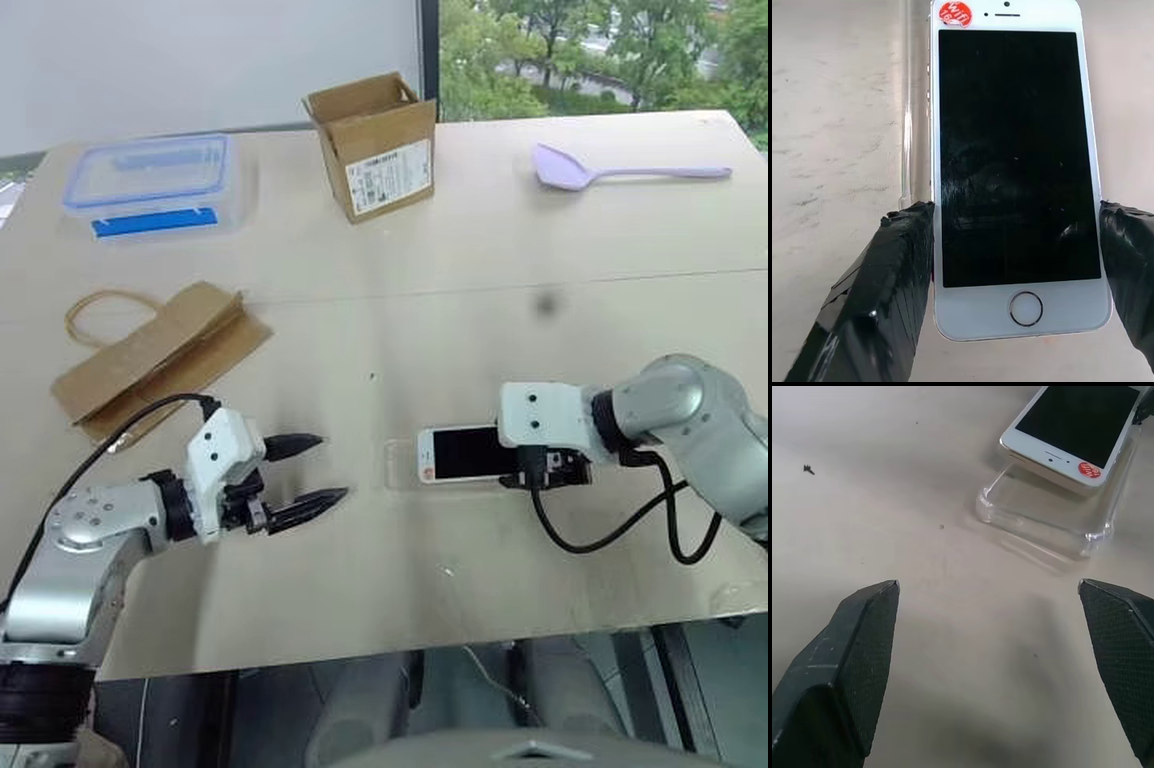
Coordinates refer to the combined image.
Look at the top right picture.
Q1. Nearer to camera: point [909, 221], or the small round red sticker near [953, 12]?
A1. point [909, 221]

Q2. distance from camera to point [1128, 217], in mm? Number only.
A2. 79

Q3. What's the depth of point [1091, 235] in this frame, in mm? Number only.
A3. 95

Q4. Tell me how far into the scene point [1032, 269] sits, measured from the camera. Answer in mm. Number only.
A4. 95

